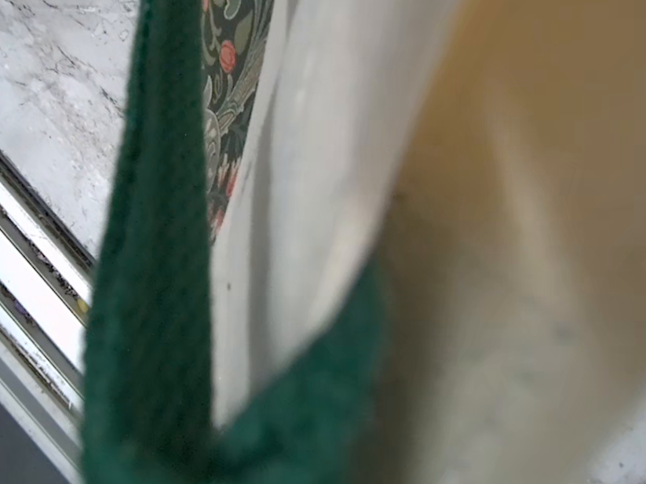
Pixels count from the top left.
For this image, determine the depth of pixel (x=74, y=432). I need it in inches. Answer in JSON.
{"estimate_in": 12}
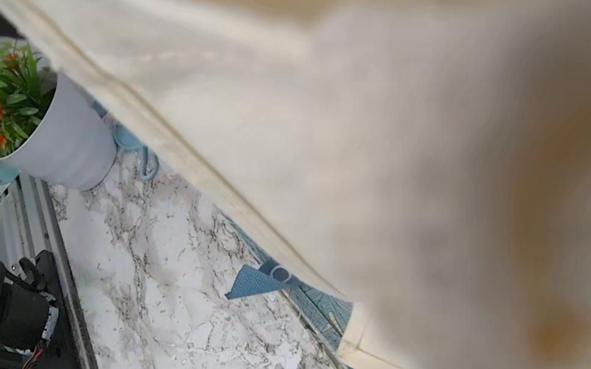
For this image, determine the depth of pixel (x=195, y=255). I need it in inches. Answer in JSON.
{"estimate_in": 16}
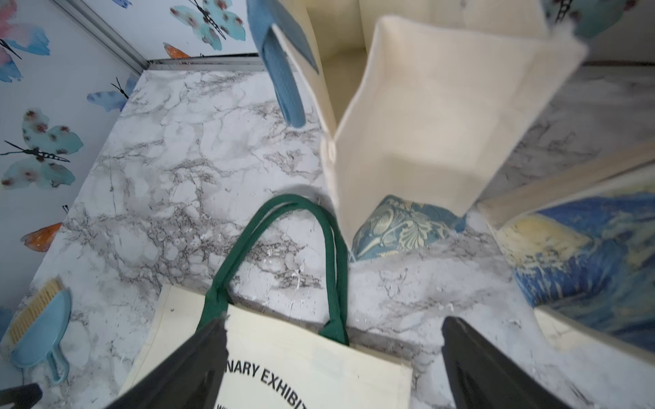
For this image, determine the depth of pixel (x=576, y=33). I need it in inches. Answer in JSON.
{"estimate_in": 12}
